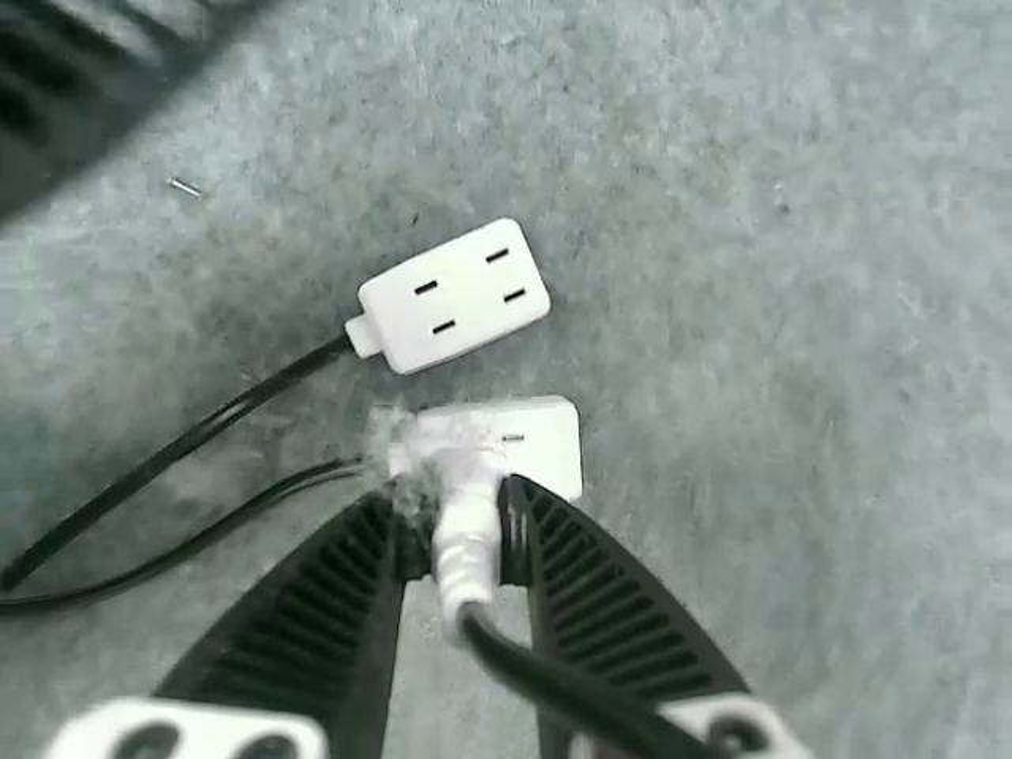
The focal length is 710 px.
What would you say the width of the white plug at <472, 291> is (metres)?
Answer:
0.030
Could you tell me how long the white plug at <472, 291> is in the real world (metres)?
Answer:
0.057
